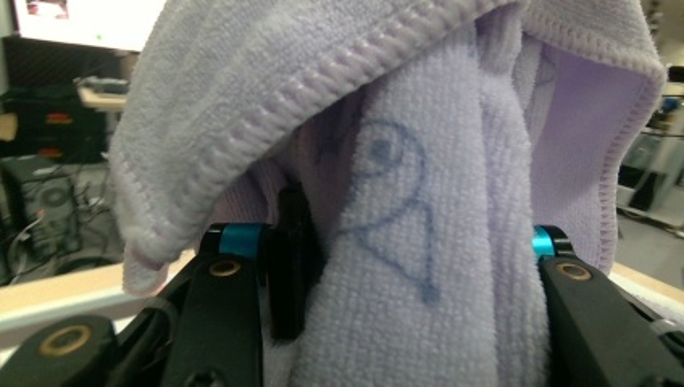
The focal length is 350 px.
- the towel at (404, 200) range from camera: 59 millimeters
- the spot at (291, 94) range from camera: 62 millimeters
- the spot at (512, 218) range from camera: 64 millimeters
